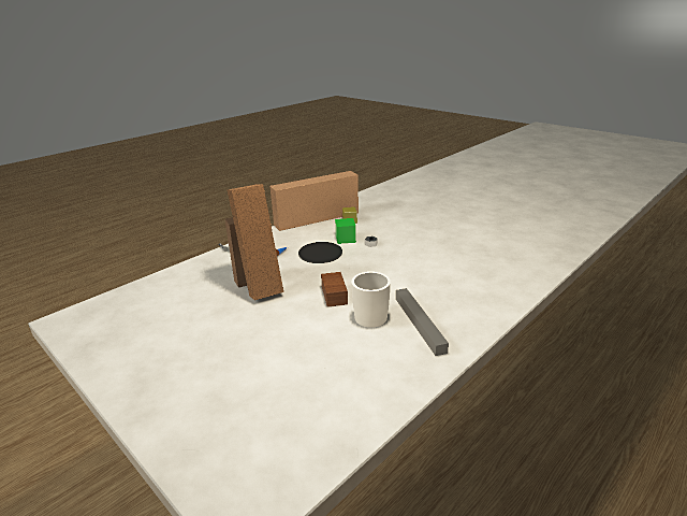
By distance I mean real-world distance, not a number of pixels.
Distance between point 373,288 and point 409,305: 68 mm
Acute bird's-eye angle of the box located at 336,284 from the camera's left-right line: 80°
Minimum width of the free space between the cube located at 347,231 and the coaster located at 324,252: 8 mm
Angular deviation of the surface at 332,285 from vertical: 90°
